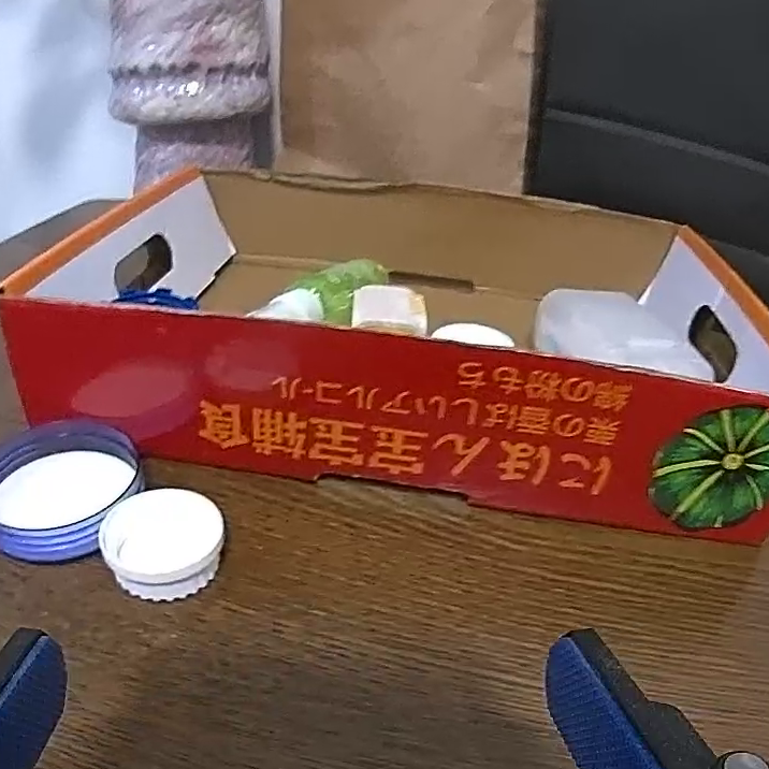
<question>If the smaller white cap located at (162, 542) had to go to where the red cardboard box located at (423, 440) is, what would the move be in the camera's left/right, up/down and forward/back directions? I need it in cm.</question>
<answer>right 8.6 cm; up 3.3 cm; forward 2.5 cm</answer>
<question>To get the black bag located at (713, 74) to the horizontal middle of the wrist-camera image, which way does it need to be moved sideways?</question>
<answer>left</answer>
<question>Does the width of the smaller white cap located at (162, 542) exceed 3 cm?</question>
<answer>yes</answer>
<question>What 3D move in camera directions (left/right, up/down, forward/back) takes the blue-rimmed lid located at (57, 489) to the position of the smaller white cap located at (162, 542)? I need it in cm.</question>
<answer>right 5.1 cm; down 1.4 cm; back 4.0 cm</answer>
<question>To get to the black bag located at (713, 74), what vertical direction in the photo does the smaller white cap located at (162, 542) need to move in?</question>
<answer>up</answer>
<question>i need to know: does the black bag located at (713, 74) go farther from the camera or closer to the camera when it's moved to the smaller white cap located at (162, 542)?</question>
<answer>closer</answer>
